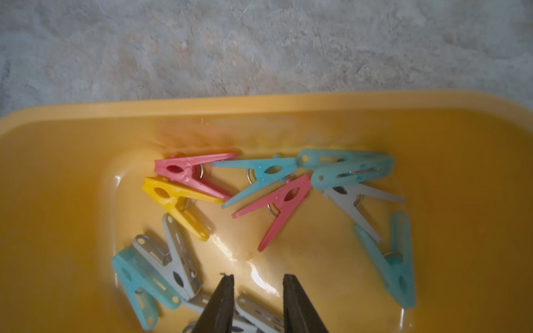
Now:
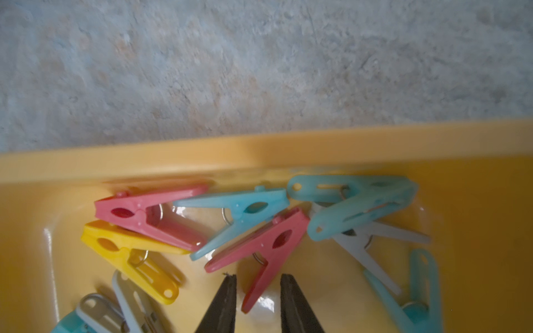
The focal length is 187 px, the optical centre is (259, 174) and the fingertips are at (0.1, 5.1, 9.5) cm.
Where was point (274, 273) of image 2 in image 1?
[283, 222]
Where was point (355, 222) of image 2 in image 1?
[346, 181]
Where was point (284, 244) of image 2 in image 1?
[293, 198]
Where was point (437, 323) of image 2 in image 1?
[408, 266]
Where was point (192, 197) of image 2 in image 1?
[227, 159]
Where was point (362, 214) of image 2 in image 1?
[351, 175]
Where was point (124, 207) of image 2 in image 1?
[176, 165]
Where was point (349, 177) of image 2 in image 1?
[344, 151]
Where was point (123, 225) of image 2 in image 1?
[174, 179]
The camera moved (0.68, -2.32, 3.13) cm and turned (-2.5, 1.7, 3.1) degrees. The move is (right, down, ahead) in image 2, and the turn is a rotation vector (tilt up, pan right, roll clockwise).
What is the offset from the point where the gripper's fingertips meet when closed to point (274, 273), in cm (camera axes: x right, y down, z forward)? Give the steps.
Match in image 1: (283, 222)
Lens distortion: small
Corrected for the turn = (283, 222) rotated by (2.5, -1.7, -3.1) degrees = (279, 212)
Parallax in y = 212 - 273 = -61 px
Pixels from centre = 212 - 174 = 38 px
Depth = (focal length × move down - pixels from centre × move ahead) / parallax = (187 × (-2.32) - 38 × 3.13) / (-61) = (-433.84 - 118.94) / (-61) = -552.78 / (-61) = 9.1 cm
Right of the camera ≈ 0.7 cm
Down from the camera ≈ 4.5 cm
Offset = (right, down, depth) - fingertips = (0.7, 4.5, 9.1) - (0.1, 5.1, 9.5) = (0.6, -0.6, -0.4) cm
Between the fingers? yes
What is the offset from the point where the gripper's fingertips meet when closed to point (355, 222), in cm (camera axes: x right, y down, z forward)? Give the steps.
Match in image 1: (346, 181)
Lens distortion: small
Corrected for the turn = (346, 181) rotated by (2.5, -1.7, -3.1) degrees = (339, 168)
Parallax in y = 168 - 222 = -54 px
Pixels from centre = 168 - 174 = -6 px
Depth = (focal length × move down - pixels from centre × move ahead) / parallax = (187 × (-2.32) - (-6) × 3.13) / (-54) = (-433.84 - (-18.78)) / (-54) = -415.06 / (-54) = 7.7 cm
Right of the camera = (x - centre x) × depth / focal length = (355 - 259) × 7.7 / 187 = 4.0 cm
Down from the camera = (y - centre y) × depth / focal length = (222 - 174) × 7.7 / 187 = 2.0 cm
Offset = (right, down, depth) - fingertips = (4.0, 2.0, 7.7) - (0.1, 5.1, 9.5) = (3.9, -3.1, -1.8) cm
Between the fingers? no
